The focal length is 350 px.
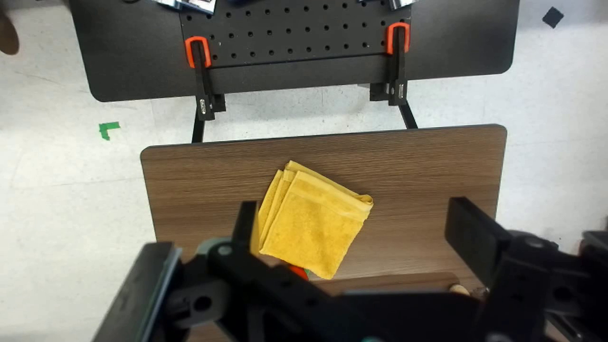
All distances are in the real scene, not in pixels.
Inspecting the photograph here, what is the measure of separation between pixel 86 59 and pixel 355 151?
1.350ft

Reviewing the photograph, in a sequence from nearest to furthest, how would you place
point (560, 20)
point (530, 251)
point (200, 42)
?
point (530, 251) → point (200, 42) → point (560, 20)

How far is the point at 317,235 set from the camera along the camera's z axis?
63.0cm

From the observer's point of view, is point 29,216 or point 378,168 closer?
point 378,168

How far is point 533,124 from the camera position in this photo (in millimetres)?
1323

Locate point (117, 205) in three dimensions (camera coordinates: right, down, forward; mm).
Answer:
(-751, 135, 1399)

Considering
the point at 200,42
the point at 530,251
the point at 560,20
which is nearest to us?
the point at 530,251

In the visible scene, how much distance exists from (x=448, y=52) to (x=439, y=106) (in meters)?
0.860

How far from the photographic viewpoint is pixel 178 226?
2.050 feet

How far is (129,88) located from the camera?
48.2 cm

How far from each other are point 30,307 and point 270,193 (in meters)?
1.572

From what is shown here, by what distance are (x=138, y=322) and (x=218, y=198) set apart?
544mm

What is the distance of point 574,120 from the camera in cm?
132.1

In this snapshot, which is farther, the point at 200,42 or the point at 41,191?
the point at 41,191

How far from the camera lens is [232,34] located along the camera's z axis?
462 mm

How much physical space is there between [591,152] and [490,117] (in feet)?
1.451

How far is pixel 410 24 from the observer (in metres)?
0.481

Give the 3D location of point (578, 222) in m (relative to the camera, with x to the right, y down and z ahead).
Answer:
(1.154, 0.210, 1.472)

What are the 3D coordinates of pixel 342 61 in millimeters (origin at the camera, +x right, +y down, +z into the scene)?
(52, -154, 482)

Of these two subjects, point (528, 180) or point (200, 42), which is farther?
point (528, 180)

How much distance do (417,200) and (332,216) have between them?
15.2 cm

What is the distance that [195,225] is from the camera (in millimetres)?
625

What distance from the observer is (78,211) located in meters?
1.398
